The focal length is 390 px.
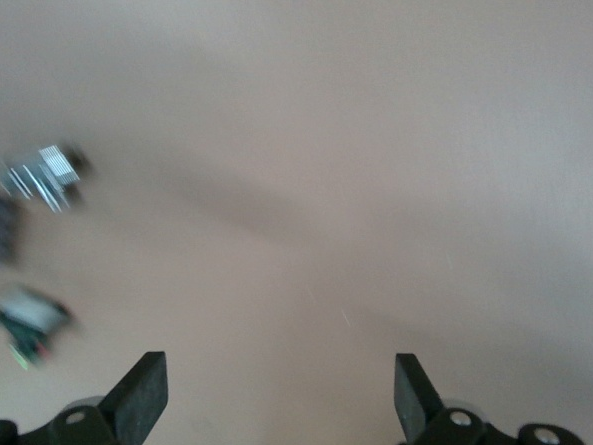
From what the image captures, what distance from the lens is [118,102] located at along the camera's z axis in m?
0.297

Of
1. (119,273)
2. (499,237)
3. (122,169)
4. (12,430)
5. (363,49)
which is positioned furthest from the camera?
(119,273)

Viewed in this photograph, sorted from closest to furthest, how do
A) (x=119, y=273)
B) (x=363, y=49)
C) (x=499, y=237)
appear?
(x=363, y=49)
(x=499, y=237)
(x=119, y=273)

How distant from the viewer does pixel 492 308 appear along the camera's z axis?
30.6 cm

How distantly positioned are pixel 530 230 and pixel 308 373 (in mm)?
217

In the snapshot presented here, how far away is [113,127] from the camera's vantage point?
11.90 inches

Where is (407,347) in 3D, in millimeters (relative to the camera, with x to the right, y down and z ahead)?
(94, 106, 324)

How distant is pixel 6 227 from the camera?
32.5 centimetres

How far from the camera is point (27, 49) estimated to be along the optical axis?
29.4 cm

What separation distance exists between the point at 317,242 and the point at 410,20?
17.0cm

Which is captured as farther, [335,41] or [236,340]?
[236,340]

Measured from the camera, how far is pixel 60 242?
0.335m

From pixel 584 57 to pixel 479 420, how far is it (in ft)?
0.858

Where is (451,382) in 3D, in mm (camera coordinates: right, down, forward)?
(134, 138, 328)

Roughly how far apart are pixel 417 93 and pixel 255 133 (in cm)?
11.9

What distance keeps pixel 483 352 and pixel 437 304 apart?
0.060 m

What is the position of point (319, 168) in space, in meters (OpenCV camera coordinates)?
(0.017, -0.040, 0.292)

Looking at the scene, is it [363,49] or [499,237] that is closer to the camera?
[363,49]

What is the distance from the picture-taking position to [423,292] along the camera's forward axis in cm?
30.9

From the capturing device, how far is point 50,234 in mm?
334

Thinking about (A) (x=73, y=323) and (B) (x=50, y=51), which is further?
(A) (x=73, y=323)

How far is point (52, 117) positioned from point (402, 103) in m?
0.268

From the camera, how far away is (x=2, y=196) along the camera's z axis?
328 millimetres
